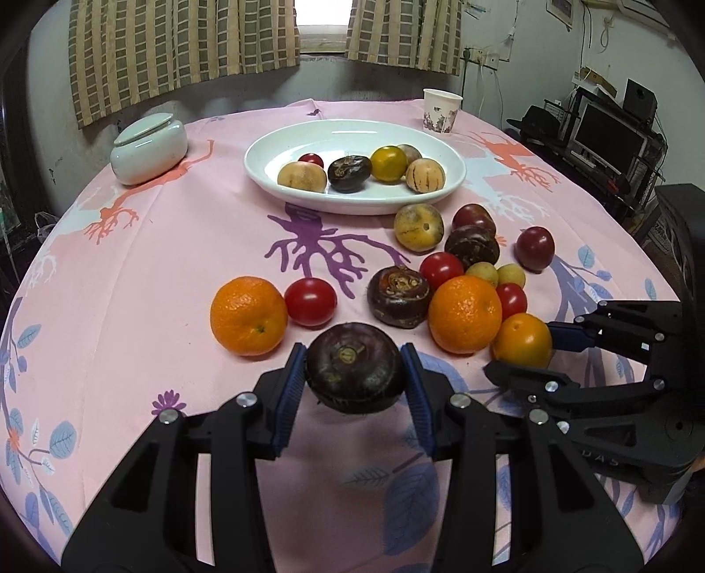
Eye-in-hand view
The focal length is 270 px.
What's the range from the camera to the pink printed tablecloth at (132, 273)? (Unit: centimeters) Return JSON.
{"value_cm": 18.0}

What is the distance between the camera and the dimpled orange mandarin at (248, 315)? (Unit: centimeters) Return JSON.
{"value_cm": 13.0}

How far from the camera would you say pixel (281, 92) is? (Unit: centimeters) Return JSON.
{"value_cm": 82.2}

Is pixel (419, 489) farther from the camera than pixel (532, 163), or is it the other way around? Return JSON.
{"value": "pixel (532, 163)"}

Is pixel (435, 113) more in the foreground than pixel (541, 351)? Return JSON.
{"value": false}

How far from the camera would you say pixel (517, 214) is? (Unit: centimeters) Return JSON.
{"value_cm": 27.1}

